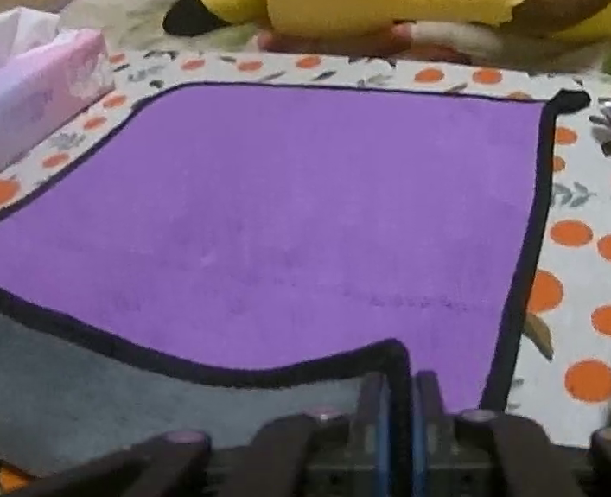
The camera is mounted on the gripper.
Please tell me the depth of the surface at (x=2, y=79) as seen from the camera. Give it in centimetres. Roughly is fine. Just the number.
43
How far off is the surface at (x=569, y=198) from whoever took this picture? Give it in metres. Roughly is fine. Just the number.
0.31
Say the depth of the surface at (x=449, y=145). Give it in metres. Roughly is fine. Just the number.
0.36
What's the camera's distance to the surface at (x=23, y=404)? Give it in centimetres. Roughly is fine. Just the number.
20
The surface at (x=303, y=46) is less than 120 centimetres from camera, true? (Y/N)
Y
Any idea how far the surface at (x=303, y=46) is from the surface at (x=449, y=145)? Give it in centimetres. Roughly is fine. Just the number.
25
